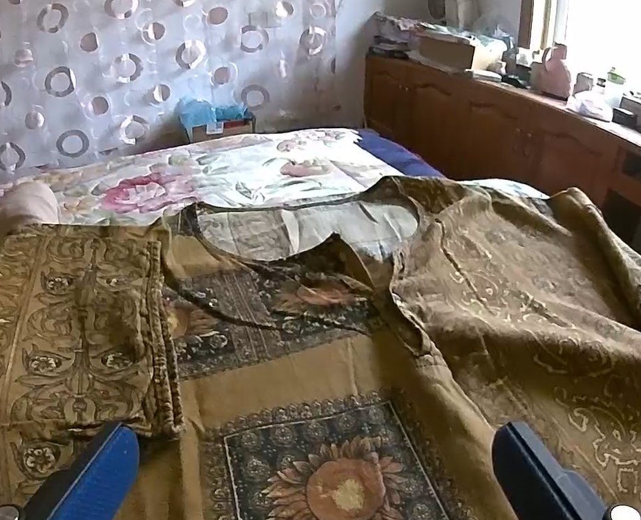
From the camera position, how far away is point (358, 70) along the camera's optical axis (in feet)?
6.982

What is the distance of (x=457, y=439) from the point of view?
17.3 centimetres

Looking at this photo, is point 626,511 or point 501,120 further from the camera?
point 501,120

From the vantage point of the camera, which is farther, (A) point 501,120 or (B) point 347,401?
(A) point 501,120

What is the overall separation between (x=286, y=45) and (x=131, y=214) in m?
1.365

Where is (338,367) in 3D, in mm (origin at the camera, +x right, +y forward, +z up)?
(9, 213, -55)

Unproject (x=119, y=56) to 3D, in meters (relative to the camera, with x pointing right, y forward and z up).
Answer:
(-0.868, 1.583, 0.926)

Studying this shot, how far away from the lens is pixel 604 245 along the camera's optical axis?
304 millimetres

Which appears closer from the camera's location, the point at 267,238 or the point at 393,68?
the point at 267,238

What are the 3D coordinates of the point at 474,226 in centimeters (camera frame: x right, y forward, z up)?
(13.3, 35.4, 3.1)

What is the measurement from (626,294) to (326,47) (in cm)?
204.6

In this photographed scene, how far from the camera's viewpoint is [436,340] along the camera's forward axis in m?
0.224

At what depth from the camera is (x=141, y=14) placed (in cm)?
153.0

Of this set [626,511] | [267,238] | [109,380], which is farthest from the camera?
[267,238]

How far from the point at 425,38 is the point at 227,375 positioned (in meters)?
1.956

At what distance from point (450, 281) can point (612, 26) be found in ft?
6.193

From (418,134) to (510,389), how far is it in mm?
1889

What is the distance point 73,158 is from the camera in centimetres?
169.8

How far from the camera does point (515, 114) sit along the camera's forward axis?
4.681 ft

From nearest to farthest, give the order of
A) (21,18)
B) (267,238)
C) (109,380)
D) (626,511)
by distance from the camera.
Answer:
1. (626,511)
2. (109,380)
3. (267,238)
4. (21,18)

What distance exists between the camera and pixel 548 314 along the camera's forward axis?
24.4cm

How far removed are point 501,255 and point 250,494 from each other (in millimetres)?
258

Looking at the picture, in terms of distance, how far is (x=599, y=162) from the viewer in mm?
1170
